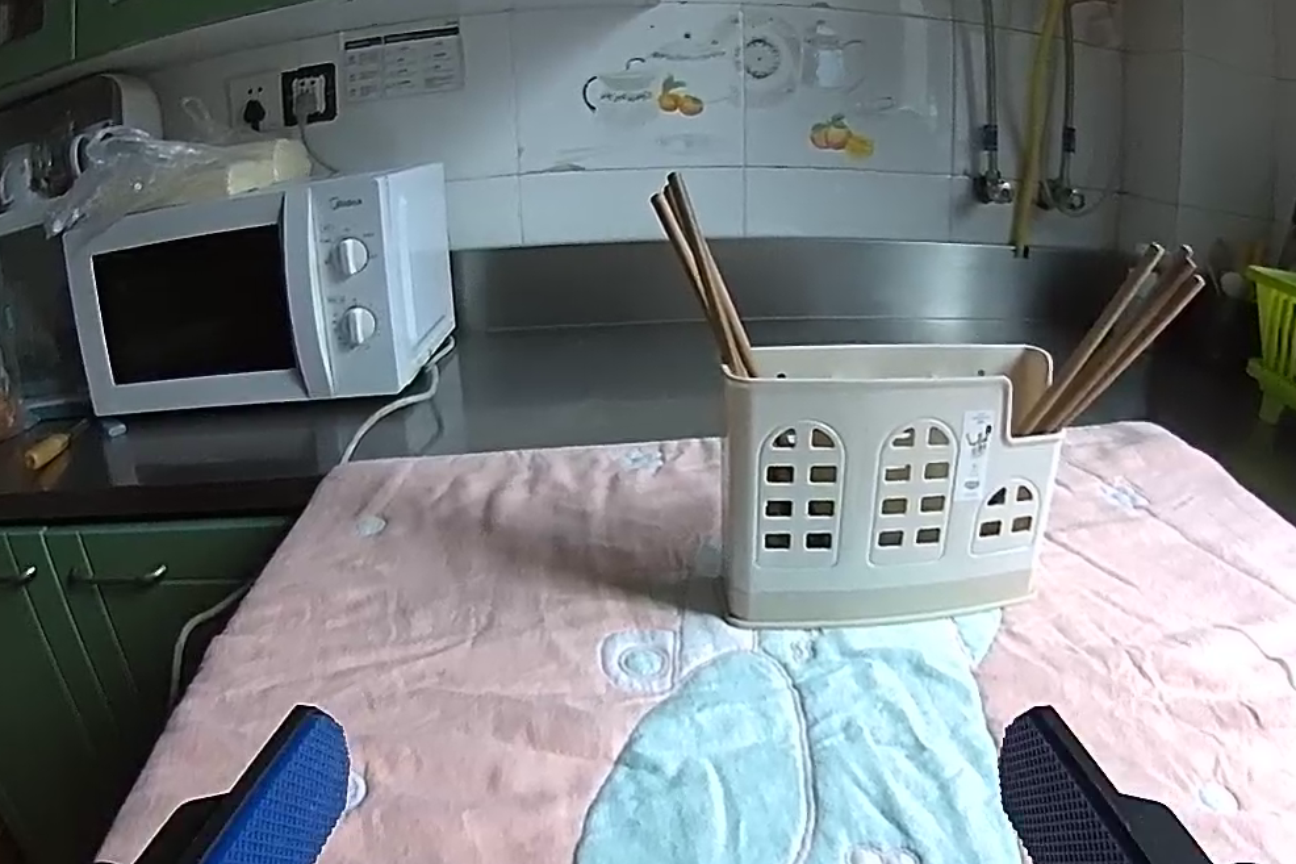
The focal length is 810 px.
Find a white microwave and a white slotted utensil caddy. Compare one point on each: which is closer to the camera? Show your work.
White microwave: pixel (312, 289), depth ≈ 77.6 cm
White slotted utensil caddy: pixel (881, 474), depth ≈ 40.9 cm
Compare the depths: 40.9 < 77.6
Closer: white slotted utensil caddy
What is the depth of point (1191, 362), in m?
1.026
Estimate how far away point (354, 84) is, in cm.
101.5
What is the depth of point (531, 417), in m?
0.799
